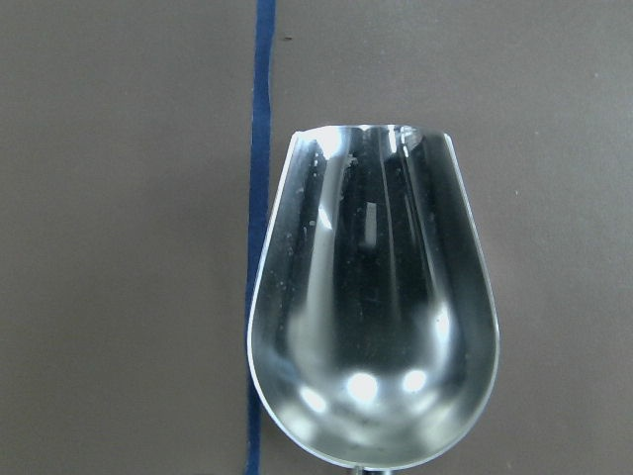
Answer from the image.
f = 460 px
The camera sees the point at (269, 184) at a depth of 0.230 m.
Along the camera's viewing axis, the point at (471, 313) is 0.218 m out.
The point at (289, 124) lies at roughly 0.231 m from the camera.
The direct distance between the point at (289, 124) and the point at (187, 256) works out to 0.084 m.
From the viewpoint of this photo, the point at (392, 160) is 0.222 m away.
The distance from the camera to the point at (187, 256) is 0.231 m.
